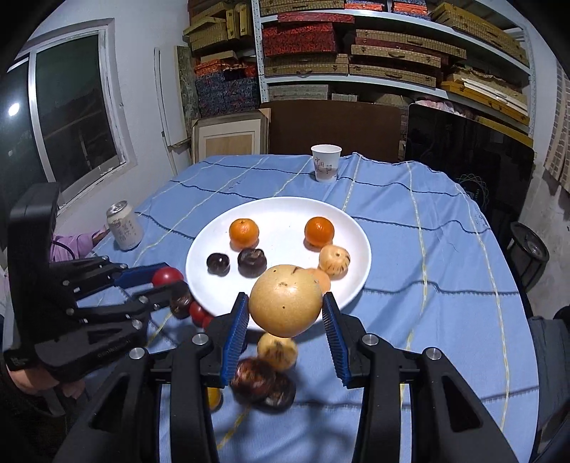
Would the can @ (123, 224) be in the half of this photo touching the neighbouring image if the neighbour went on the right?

no

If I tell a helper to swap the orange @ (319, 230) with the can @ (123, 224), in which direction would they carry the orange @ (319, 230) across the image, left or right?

left

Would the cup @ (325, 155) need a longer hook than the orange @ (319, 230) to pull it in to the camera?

yes

